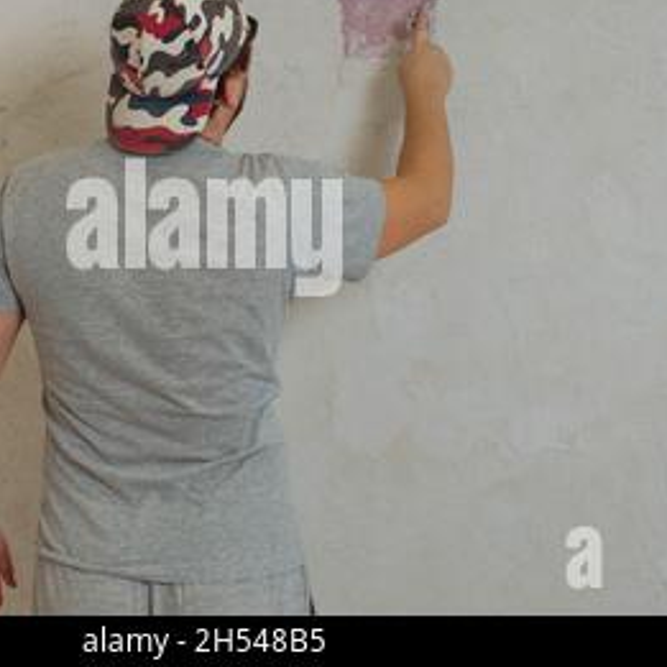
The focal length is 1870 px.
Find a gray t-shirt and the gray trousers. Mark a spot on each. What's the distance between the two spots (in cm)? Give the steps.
Gray t-shirt: at (157, 369), depth ≈ 250.8 cm
Gray trousers: at (167, 594), depth ≈ 253.4 cm
Gap in the image plane ≈ 30.6 cm
Depth gap = 253.4 − 250.8 = 2.6 cm
Straight-line distance = √(gap in the image plane² + depth gap²) = √(30.6² + 2.6²) = 30.7 cm
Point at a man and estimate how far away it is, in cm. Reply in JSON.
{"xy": [159, 330], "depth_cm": 249.3}
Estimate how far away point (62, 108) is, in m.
2.993
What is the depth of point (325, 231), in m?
2.537
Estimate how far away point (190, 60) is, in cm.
249.3
